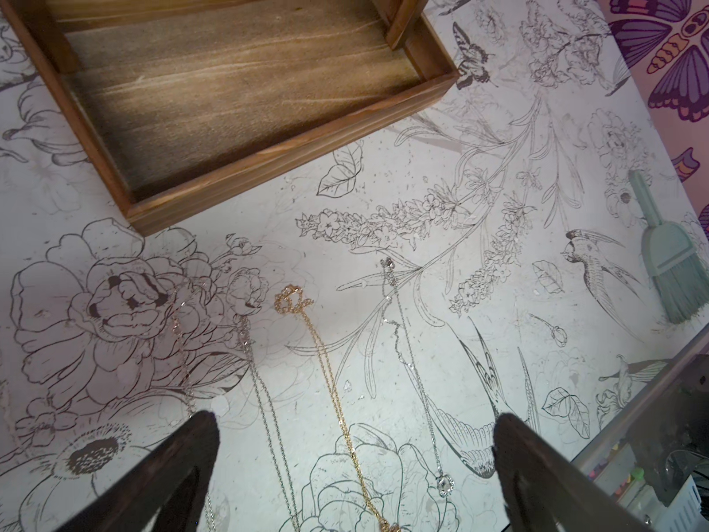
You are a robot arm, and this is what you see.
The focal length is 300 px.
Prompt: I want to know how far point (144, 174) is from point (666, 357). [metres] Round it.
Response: Just about 0.58 m.

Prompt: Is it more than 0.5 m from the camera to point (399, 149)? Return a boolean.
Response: False

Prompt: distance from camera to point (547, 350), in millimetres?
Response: 305 mm or so.

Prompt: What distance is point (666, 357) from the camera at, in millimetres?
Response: Depth: 368 mm.

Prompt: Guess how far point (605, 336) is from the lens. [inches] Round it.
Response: I'd say 13 in.

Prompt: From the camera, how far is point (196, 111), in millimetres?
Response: That's 226 mm.

